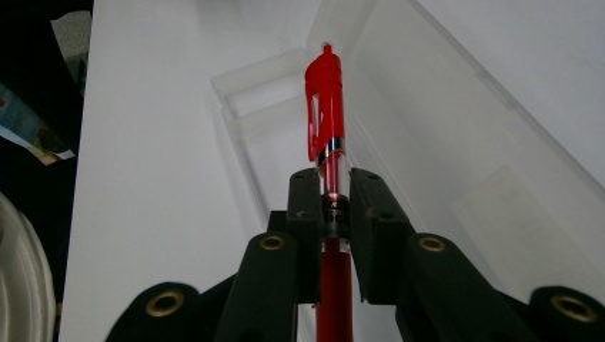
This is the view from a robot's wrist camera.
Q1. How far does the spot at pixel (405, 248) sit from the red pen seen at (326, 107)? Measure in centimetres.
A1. The vector from the red pen seen at (326, 107) to the spot at pixel (405, 248) has a length of 5.6 cm.

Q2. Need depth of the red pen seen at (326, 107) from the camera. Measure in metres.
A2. The red pen seen at (326, 107) has a depth from the camera of 0.105 m.

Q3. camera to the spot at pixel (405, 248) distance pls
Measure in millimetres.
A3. The depth of the spot at pixel (405, 248) is 65 mm.

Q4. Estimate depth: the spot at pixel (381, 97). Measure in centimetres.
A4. From where the picture was taken, the spot at pixel (381, 97) is about 22.0 cm away.

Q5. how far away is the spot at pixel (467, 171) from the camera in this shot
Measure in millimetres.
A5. The spot at pixel (467, 171) sits 189 mm from the camera.

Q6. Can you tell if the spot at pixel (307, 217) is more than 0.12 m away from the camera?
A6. No

